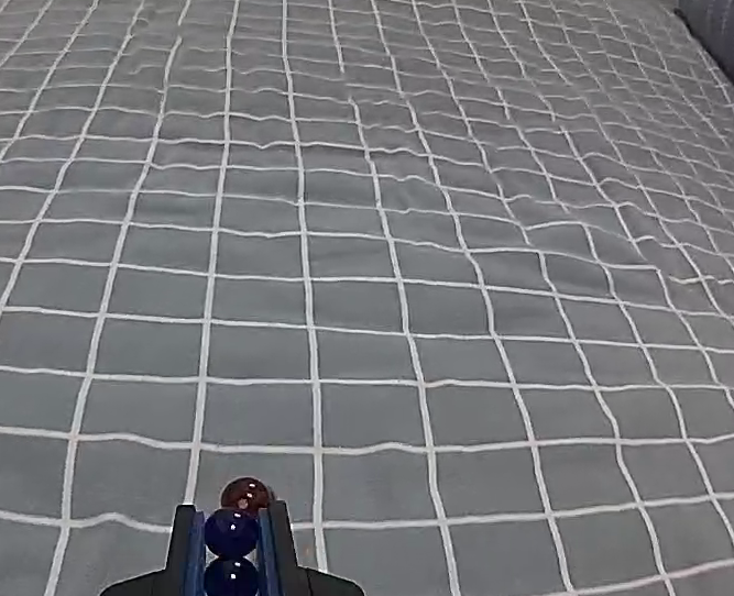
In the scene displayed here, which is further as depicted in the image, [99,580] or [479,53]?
[479,53]

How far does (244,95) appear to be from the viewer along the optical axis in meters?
0.502

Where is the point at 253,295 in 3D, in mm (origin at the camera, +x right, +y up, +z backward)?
(-56, 2, -335)

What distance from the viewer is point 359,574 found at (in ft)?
0.753

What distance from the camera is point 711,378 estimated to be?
0.369m

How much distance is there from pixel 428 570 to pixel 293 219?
22.3 cm

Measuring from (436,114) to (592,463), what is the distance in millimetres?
337

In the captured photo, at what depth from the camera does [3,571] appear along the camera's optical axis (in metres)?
0.194

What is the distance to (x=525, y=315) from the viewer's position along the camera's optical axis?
37.2 centimetres

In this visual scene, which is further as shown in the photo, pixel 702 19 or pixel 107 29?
pixel 702 19

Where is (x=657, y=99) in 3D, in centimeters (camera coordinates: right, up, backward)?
(34.4, 23.2, -71.5)

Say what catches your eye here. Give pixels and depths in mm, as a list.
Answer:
- grey checked bed cover [232, 197]: 397 mm

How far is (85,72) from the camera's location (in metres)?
0.494

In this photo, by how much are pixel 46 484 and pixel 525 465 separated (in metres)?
0.199

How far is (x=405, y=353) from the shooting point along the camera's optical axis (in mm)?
325

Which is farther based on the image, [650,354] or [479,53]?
[479,53]

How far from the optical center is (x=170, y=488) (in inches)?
9.39

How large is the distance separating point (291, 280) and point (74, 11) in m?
0.435
